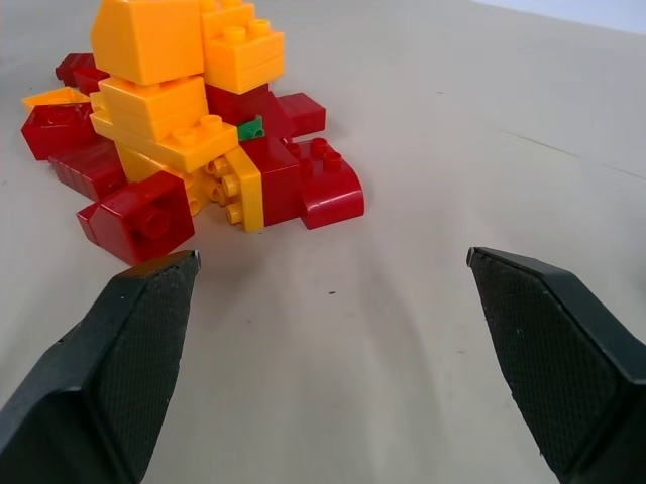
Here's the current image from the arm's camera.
[request] Distance to the spot at pixel (336, 333) exceeds distance to the spot at pixel (569, 429) by how much in inches?
[reply] Around 3.3 inches deeper.
[request] Distance to the spot at pixel (73, 202) exceeds distance to the spot at pixel (159, 250) by how much in inches?
[reply] Around 1.2 inches deeper.
[request] Distance to the spot at pixel (68, 197) exceeds distance to the spot at pixel (290, 170) by how much in inches?
[reply] Around 1.1 inches deeper.
[request] The spot at pixel (430, 318): more than 10 inches from the lens or not?
[reply] No.
[request] For the log: distance between the spot at pixel (569, 429) and the spot at pixel (430, 318) in inches?
[reply] Roughly 3.5 inches in a straight line.
[request] what is distance between the spot at pixel (290, 170) and the spot at pixel (73, 202)
In inches, please.
[reply] That's roughly 4.5 inches.
[request] What distance separates the spot at pixel (68, 197) from the spot at pixel (159, 250) in inches?
[reply] Best guess: 2.9 inches.
